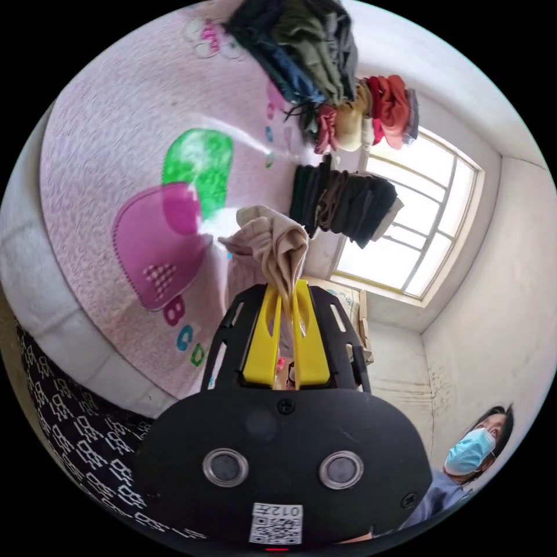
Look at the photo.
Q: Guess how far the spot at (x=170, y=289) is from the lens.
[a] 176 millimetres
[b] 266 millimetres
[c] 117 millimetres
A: c
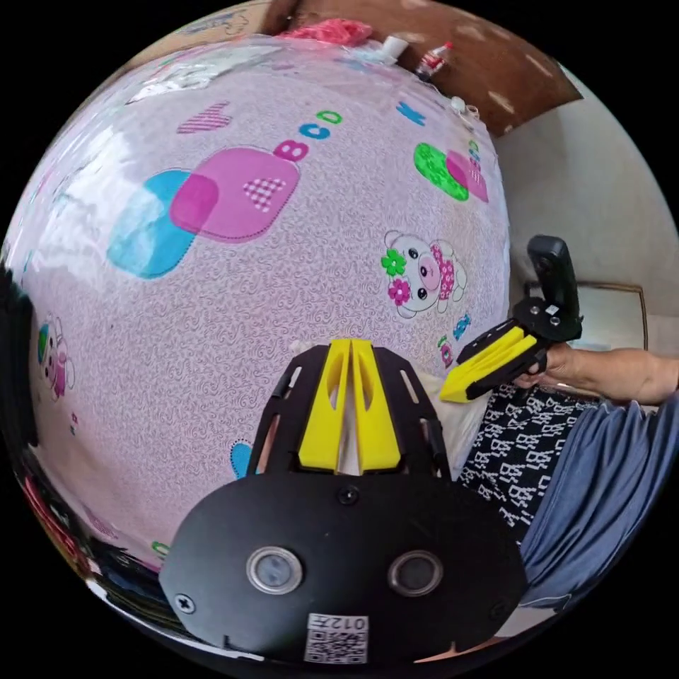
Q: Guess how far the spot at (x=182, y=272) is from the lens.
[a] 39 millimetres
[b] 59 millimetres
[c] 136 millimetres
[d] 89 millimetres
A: c
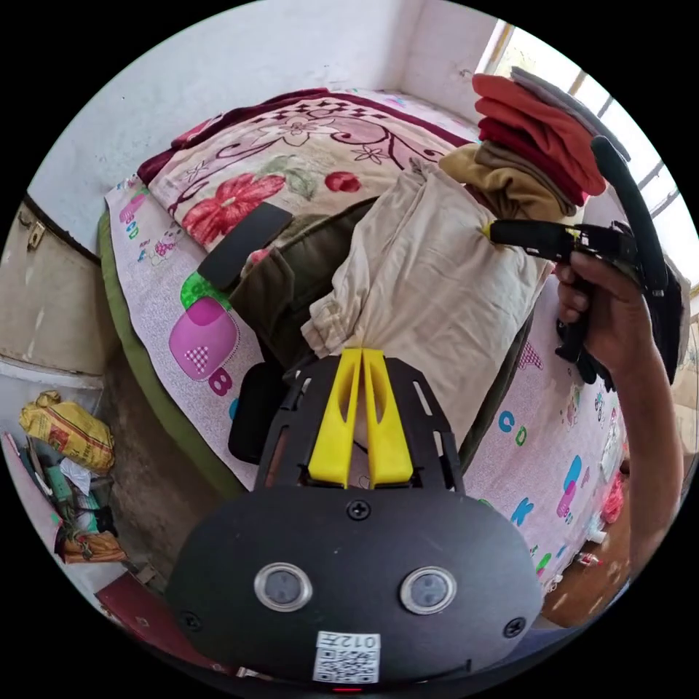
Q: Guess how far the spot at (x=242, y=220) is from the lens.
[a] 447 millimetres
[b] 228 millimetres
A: b
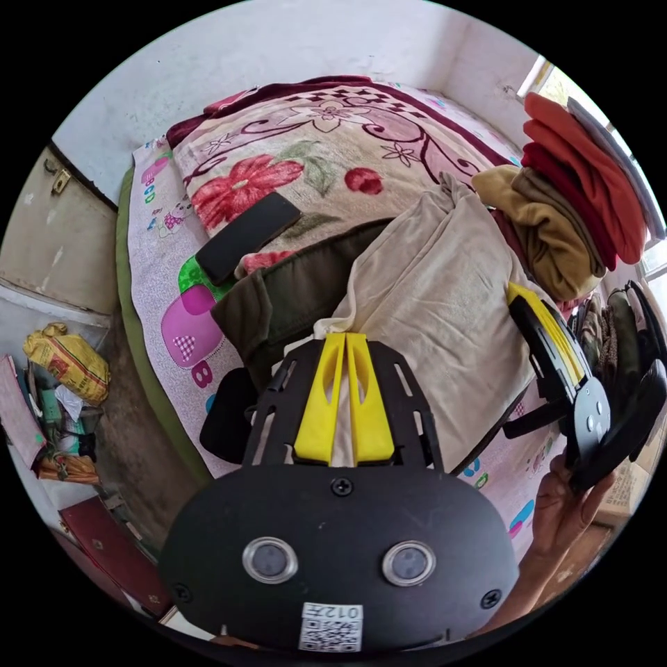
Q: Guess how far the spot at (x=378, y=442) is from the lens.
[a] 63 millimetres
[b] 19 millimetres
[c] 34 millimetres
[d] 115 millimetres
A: a
